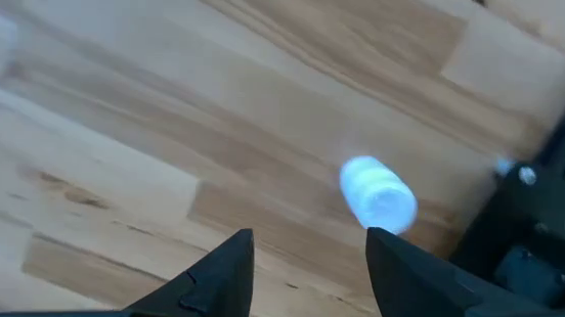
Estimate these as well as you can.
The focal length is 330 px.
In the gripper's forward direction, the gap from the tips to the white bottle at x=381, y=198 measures 2.7 in.
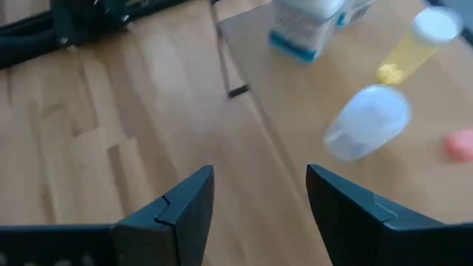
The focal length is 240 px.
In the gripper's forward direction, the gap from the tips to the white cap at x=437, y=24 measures 2.8 in.
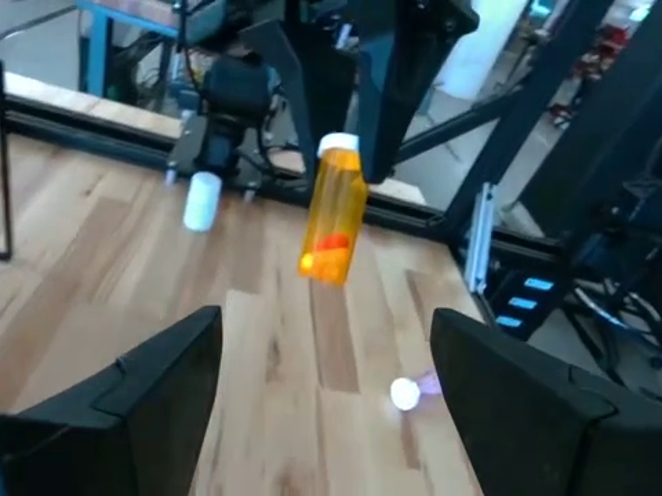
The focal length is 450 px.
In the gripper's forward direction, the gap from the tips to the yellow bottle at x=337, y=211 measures 2.6 in.
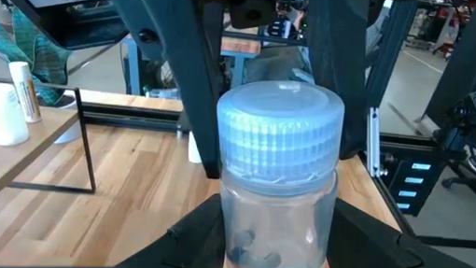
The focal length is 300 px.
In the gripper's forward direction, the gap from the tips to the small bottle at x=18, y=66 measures 10.4 in.
